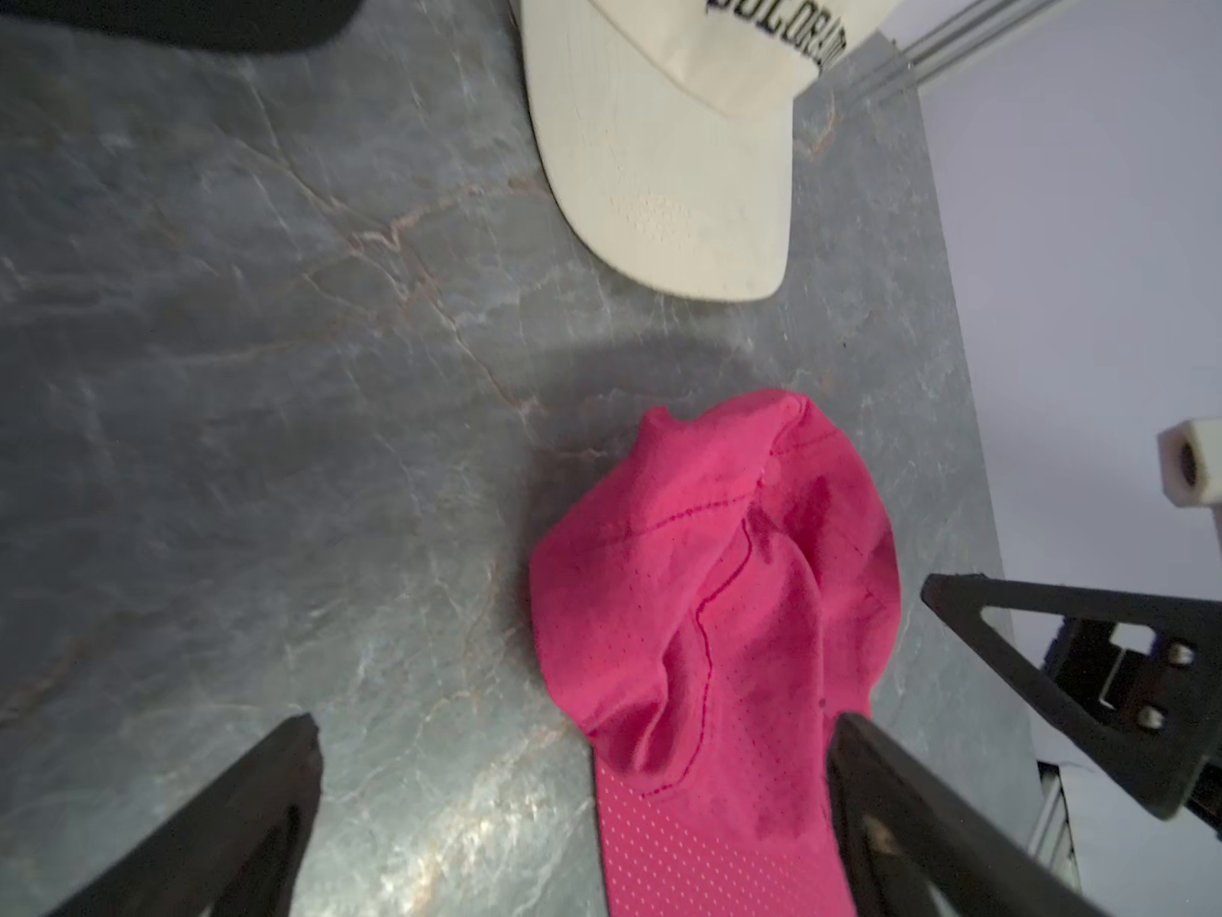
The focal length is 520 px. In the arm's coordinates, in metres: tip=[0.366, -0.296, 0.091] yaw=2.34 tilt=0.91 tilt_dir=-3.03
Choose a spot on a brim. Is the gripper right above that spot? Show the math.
Brim: pixel (670, 179)
Where the gripper would land: (410, 679)
Gap right in the image ≈ 0.093 m
Gap up in the image ≈ 0.181 m
Image right, in the arm's axes = (cos(yaw), sin(yaw)) = (cos(2.34), sin(2.34)) = (-0.696, 0.718)
Image up, in the arm's axes = (-sin(yaw), cos(yaw)) = (-0.718, -0.696)
Move = gap right × image right + gap up × image up = 0.093 × (-0.696, 0.718) + 0.181 × (-0.718, -0.696) = (-0.195, -0.059) m
New position = tip + move = (0.366, -0.296) + (-0.195, -0.059) = (0.171, -0.355) m
Distance to move = √((-0.195)² + (-0.059)²) = 0.204 m
Lined up (within 0.02 m)? 0.204 ≥ 0.02, so no
